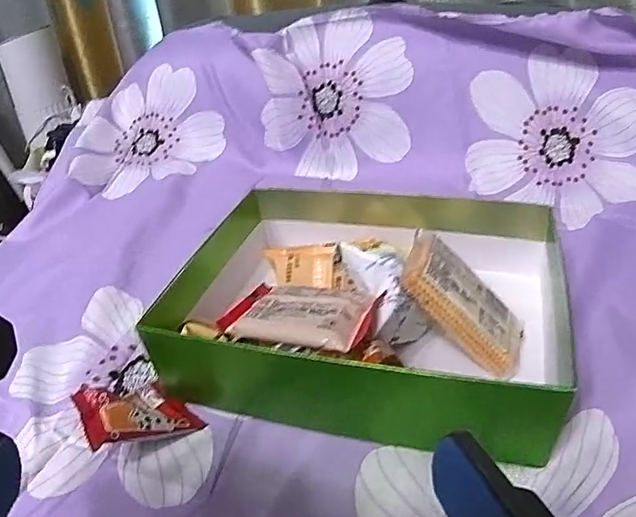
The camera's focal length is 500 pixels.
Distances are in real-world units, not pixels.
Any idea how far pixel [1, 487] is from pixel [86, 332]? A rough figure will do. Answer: 349 mm.
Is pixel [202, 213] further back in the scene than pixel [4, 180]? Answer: No.
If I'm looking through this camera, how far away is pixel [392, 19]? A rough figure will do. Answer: 575 mm.
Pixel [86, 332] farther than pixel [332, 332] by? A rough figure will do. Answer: 120 mm.
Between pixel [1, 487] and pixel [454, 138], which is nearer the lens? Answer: Pixel [1, 487].
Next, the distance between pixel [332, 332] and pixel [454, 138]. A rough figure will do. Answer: 384 mm.
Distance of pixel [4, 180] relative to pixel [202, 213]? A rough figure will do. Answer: 1069 mm.
